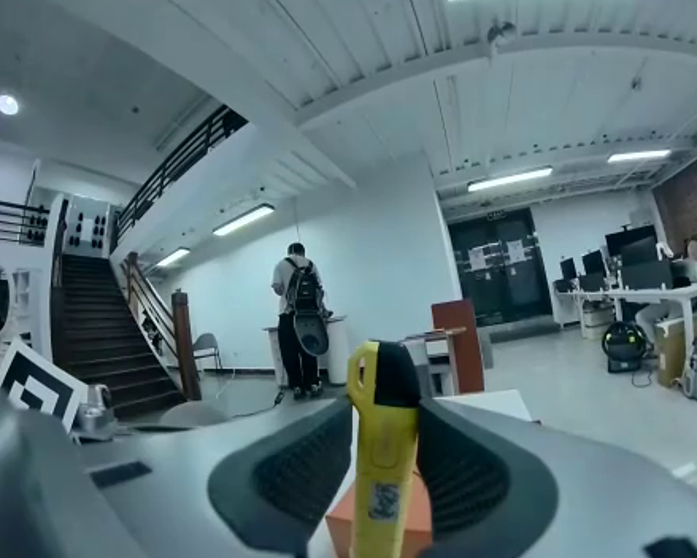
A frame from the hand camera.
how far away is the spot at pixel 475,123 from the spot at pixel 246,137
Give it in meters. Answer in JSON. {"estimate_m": 2.52}
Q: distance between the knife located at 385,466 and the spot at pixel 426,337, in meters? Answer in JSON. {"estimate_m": 2.24}
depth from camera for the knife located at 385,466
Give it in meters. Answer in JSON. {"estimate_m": 0.09}
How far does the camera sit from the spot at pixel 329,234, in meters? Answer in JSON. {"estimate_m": 3.35}
